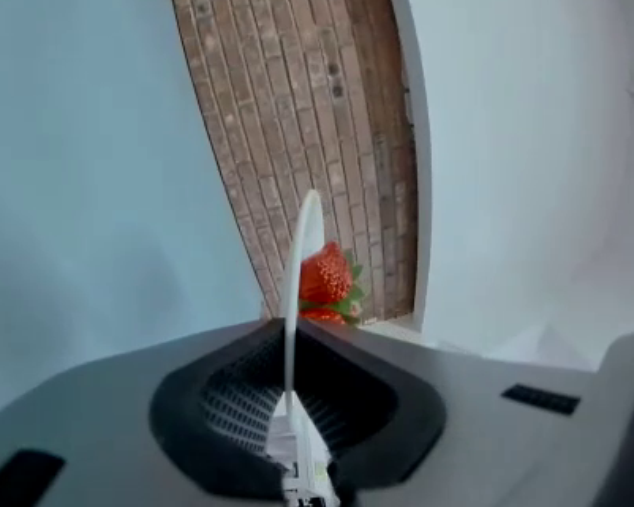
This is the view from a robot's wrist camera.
Prompt: Next: the point at 497,67 or the point at 98,209, which is closer to the camera? Answer in a sentence.
Response: When the point at 497,67 and the point at 98,209 are compared by distance to the camera, the closer is the point at 98,209.

Prompt: How far is the point at 411,29 from the point at 120,90 in cm? Answer in a sentence.
Response: The vector from the point at 411,29 to the point at 120,90 has a length of 71.4cm.

Prompt: What's the depth to the point at 335,198 in cm? Answer in a sentence.
Response: In this image, the depth of the point at 335,198 is roughly 80.7cm.

Prompt: Depth estimate for the point at 411,29, please. [cm] Tell me briefly.
Response: Measured from the camera, the point at 411,29 is 45.6cm away.

Prompt: How much distance separates the camera from the point at 468,255 in cm? Tell me briefly.
Response: The point at 468,255 sits 88.8cm from the camera.

Prompt: Find the depth of the point at 120,90. [cm] Answer in a sentence.
Response: The z-distance from the camera to the point at 120,90 is 24.8cm.

Prompt: What's the distance to the point at 456,184 from the camera position in cm? Answer in a sentence.
Response: Relative to the camera, the point at 456,184 sits at a depth of 71.0cm.

